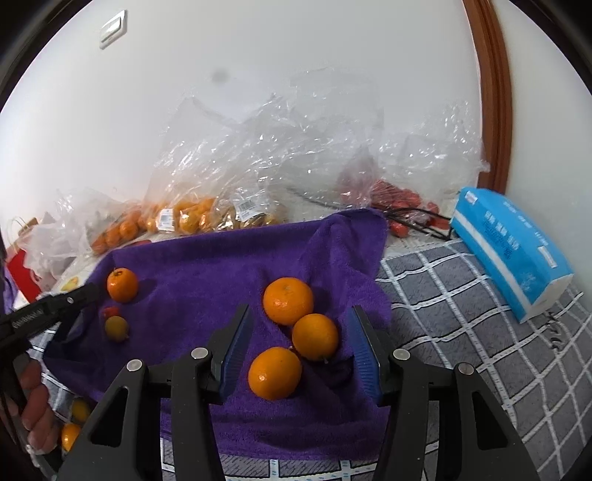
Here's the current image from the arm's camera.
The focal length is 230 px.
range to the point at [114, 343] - 6.2 inches
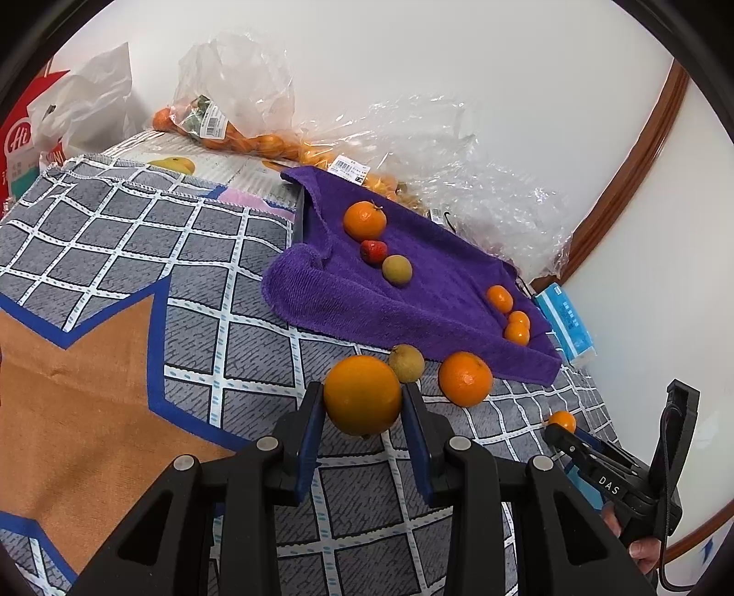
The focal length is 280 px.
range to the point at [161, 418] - 3.5 inches
